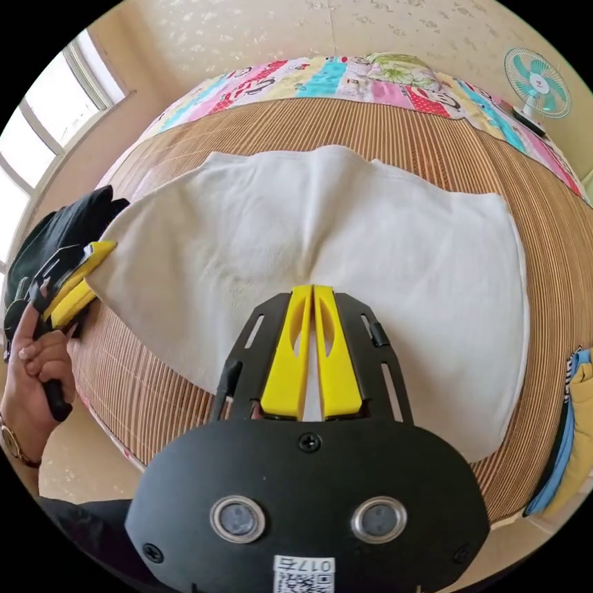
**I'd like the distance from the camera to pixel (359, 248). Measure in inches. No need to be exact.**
It's roughly 6 inches from the lens.

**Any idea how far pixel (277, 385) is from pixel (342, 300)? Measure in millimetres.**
It comes to 59 millimetres.

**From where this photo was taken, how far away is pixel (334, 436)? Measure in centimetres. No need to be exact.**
5 centimetres, roughly.

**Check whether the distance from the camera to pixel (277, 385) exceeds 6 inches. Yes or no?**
No.

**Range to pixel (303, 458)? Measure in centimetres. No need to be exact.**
Maybe 4 centimetres.

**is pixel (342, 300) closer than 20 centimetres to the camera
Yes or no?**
Yes.

